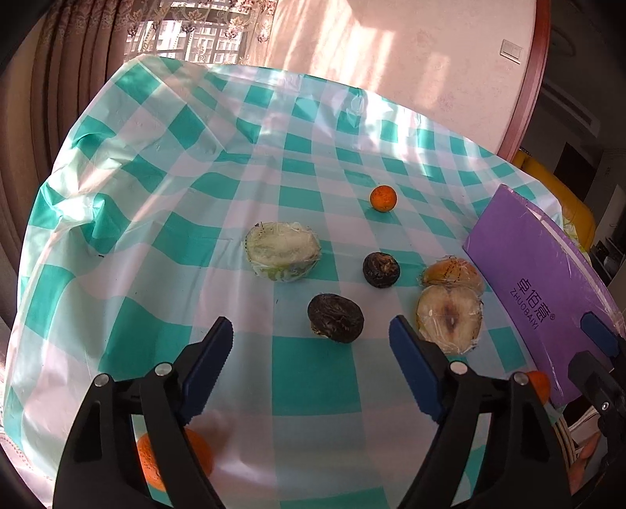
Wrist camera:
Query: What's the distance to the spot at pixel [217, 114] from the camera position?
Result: 13.9 inches.
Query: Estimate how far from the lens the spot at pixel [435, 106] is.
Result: 28.9 inches.
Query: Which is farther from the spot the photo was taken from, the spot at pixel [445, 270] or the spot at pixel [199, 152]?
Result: The spot at pixel [199, 152].
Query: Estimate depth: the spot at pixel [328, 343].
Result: 6.4 inches.
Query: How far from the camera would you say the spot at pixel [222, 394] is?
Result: 4.7 inches.
